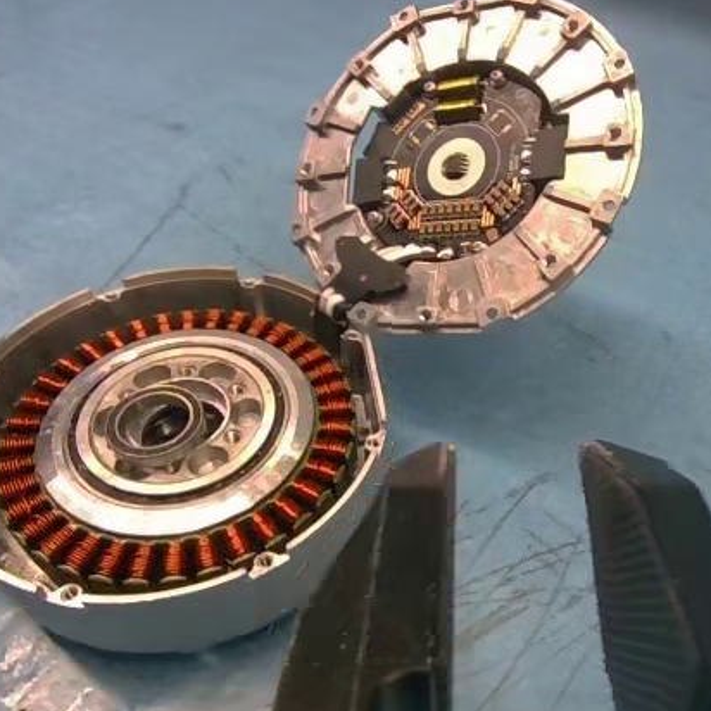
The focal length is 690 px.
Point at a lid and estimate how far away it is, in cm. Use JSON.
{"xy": [494, 109], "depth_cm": 17.8}
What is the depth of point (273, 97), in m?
0.323
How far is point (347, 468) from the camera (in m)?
0.156
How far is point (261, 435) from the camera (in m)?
0.154
